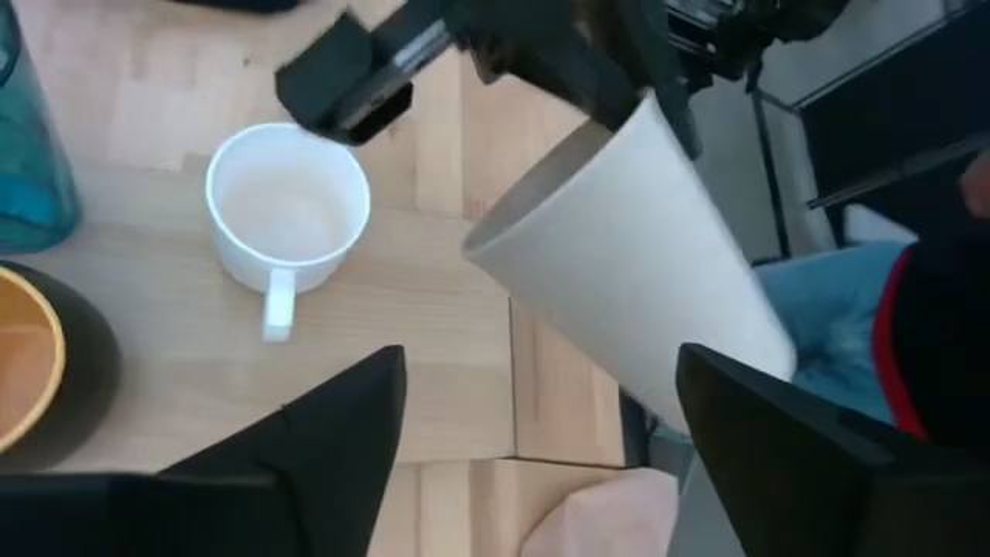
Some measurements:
- For alignment with the teal tumbler located at x=39, y=201, what lateral step should the arm take?
A. 9 inches left B. 9 inches right
- A. 9 inches left
- For alignment with the handle located at x=280, y=299, what lateral step should the arm take?
A. 5 inches right B. 5 inches left
- B. 5 inches left
- For alignment with the white handled mug located at x=286, y=183, what lateral step should the arm take?
A. 5 inches right B. 5 inches left
- B. 5 inches left
- Please check if the fingers are aligned to the beige cup located at x=604, y=240 within 0.5 inches.
A. Yes B. No
- B. No
- How far past the fingertips, in the pointing direction, is the teal tumbler located at x=39, y=201?
A. 28 inches B. 13 inches C. 6 inches
- C. 6 inches
